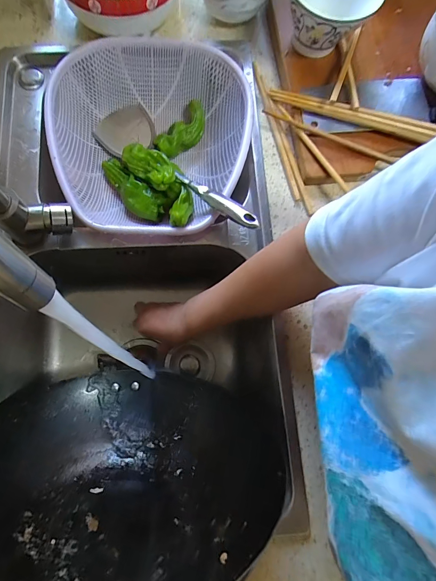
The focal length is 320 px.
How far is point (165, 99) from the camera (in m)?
0.456
